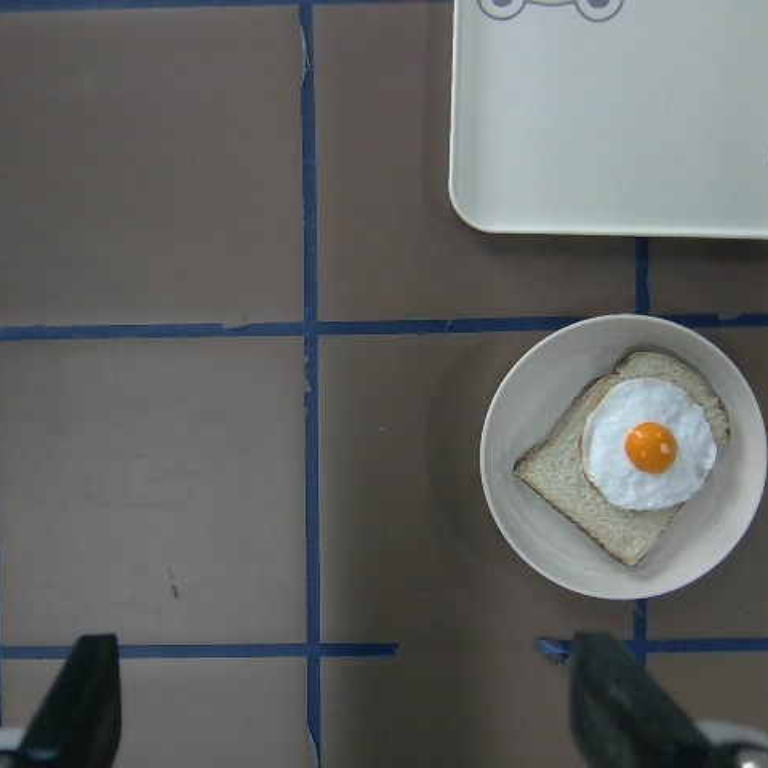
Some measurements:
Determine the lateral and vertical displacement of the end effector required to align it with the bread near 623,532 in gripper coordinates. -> 8.8 inches to the right; 3.3 inches down
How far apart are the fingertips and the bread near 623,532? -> 16.8 inches
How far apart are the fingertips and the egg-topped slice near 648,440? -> 16.6 inches
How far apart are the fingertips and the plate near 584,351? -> 16.8 inches
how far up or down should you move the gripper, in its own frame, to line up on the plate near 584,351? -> 1.6 inches up
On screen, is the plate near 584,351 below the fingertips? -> no
